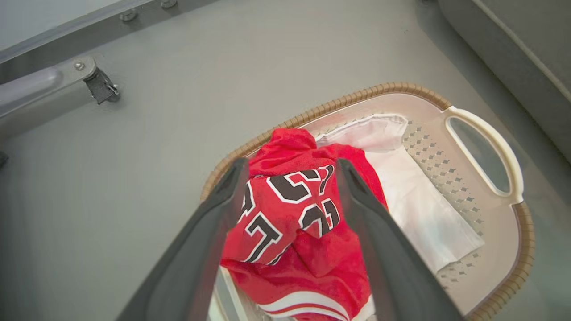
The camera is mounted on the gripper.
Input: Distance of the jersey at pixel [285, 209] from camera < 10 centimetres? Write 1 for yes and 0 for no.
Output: 0
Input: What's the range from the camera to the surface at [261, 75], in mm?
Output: 421
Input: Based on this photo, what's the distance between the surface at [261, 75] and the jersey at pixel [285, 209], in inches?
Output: 12.8
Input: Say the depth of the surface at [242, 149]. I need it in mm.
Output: 217
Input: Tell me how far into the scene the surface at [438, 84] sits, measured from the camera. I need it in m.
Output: 0.413
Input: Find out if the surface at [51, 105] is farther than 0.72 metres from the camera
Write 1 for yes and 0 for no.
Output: 0
